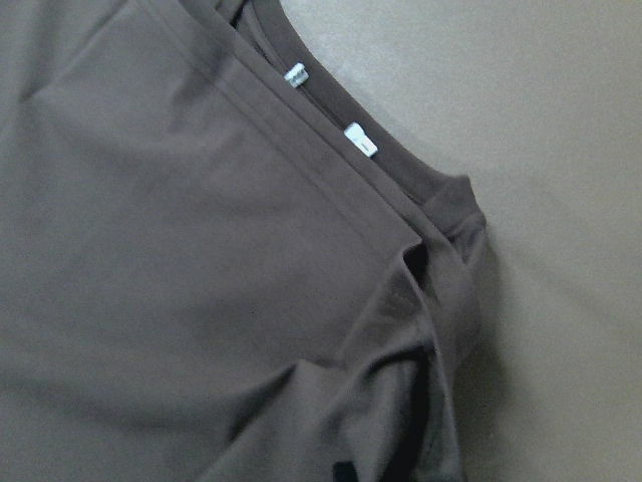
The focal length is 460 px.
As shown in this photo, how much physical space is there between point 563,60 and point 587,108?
26 millimetres

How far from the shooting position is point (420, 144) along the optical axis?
8.79 inches

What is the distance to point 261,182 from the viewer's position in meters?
0.241

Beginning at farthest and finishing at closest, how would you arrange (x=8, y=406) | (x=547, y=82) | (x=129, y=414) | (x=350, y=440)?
(x=8, y=406) > (x=129, y=414) > (x=547, y=82) > (x=350, y=440)

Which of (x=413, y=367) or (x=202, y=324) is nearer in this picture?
(x=413, y=367)

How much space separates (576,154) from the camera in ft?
0.662

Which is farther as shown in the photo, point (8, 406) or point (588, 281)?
point (8, 406)

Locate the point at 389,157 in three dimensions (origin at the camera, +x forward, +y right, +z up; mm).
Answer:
(225, 33, 40)

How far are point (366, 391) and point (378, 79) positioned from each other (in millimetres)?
151

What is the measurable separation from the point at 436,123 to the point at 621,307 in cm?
11.2

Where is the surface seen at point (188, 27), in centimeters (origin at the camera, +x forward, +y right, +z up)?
(27.2, -7.9, 12.4)

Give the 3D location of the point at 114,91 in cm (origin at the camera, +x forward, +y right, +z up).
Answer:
(28.0, -12.5, 8.9)

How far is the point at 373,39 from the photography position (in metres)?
0.241

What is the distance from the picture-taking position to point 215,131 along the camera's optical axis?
0.835 ft

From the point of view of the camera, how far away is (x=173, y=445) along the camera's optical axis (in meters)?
0.225

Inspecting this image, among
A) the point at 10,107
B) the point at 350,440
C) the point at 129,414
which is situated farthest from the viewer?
the point at 10,107

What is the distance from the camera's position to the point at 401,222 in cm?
21.4

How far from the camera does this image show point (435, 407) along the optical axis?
0.186 m

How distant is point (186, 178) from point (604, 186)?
20.2 cm

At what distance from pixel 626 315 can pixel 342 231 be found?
0.123m

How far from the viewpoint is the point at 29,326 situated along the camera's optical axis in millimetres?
261

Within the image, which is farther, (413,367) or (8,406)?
(8,406)

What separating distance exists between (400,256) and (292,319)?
0.059 meters
